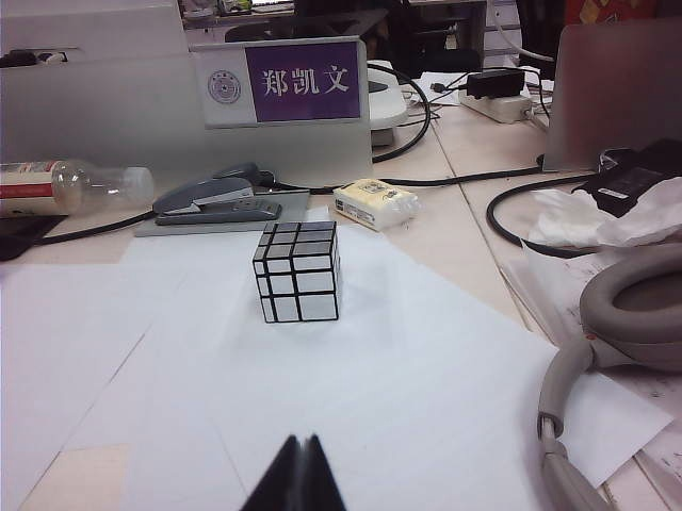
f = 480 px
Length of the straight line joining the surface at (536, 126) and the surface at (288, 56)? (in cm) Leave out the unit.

42.5

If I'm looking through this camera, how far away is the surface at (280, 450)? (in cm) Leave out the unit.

27.0

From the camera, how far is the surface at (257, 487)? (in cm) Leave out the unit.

24.1

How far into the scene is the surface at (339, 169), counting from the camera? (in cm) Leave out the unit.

58.6

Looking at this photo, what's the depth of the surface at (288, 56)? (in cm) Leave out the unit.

51.9

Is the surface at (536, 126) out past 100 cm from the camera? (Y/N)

N

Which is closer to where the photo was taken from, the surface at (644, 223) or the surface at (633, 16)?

surface at (644, 223)

